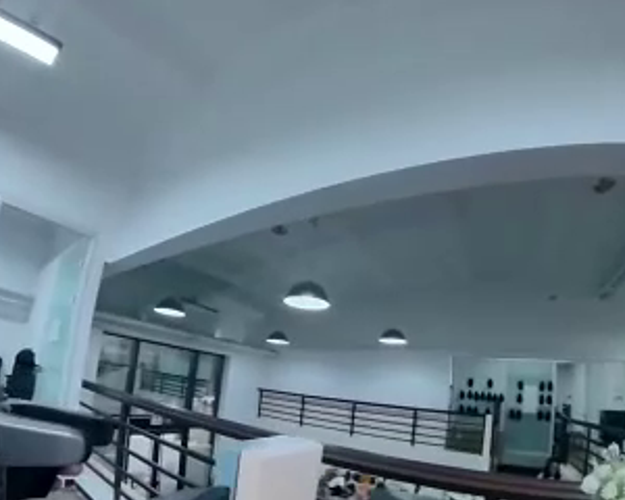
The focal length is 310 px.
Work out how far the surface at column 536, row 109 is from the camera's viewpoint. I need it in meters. Approx. 1.131 m
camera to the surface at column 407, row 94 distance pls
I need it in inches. Approx. 59.4 in
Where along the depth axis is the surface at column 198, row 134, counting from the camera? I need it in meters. Approx. 2.492 m
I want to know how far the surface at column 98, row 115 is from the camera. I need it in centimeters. Approx. 261.7 cm
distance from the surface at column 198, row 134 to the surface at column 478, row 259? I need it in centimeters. Approx. 397.4 cm
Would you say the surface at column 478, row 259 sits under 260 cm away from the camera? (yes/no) No
